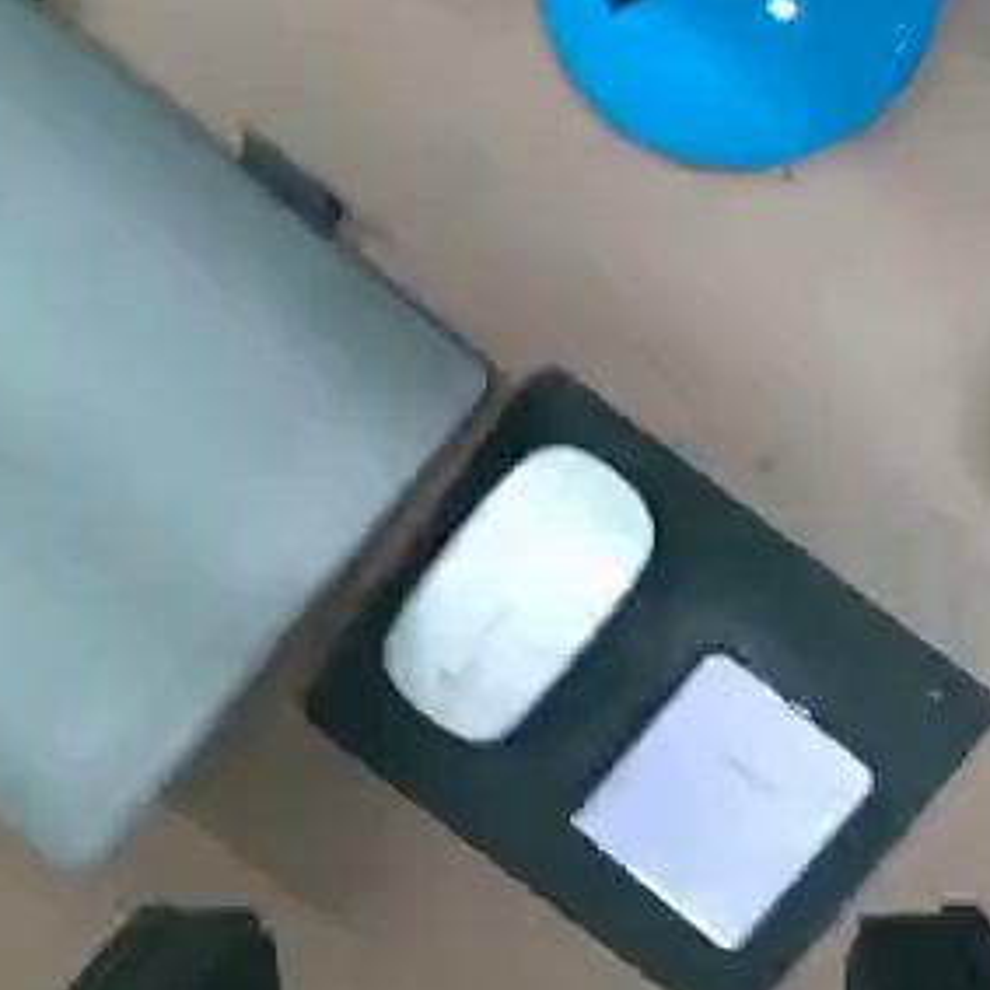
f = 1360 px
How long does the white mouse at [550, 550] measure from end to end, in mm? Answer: 111
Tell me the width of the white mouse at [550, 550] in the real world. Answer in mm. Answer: 59
